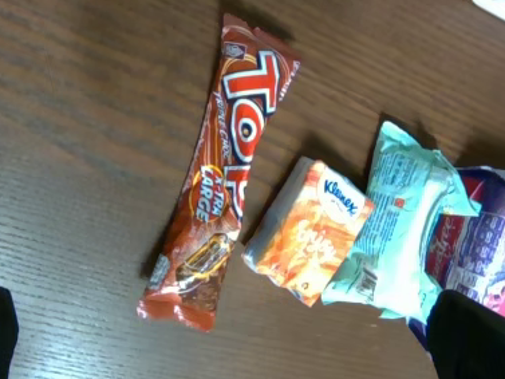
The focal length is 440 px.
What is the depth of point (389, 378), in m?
0.32
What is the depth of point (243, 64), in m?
0.23
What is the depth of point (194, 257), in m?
0.24
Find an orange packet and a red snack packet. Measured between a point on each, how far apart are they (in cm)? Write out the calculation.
Orange packet: at (318, 213), depth ≈ 24.6 cm
Red snack packet: at (259, 64), depth ≈ 22.9 cm
Offset in the image plane ≈ 8.7 cm
Depth offset = 24.6 - 22.9 = 1.7 cm
Straight-line distance = sqrt(offset in the image plane^2 + depth offset^2) = sqrt(8.7^2 + 1.7^2) = 8.9 cm
